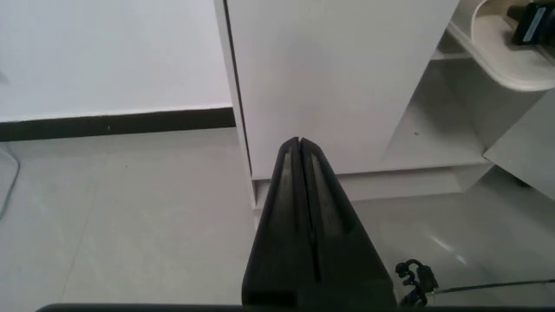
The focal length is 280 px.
Estimate the real-world distance between the slippers @ (530, 25) and the pale floor @ (130, 226). I need it in m.
=> 0.655 metres.
Out of the pale floor @ (130, 226) and the slippers @ (530, 25), which is closer in?
=> The slippers.
Give me the range from the camera to the spot at pixel (472, 177). I need it in m.
=> 0.536 metres.
Could you estimate how far the spot at pixel (488, 259) is from the camera, in m?
=> 0.513 metres.
How far away from the viewer does the spot at pixel (153, 245) sit, in m?
=> 0.529 metres.
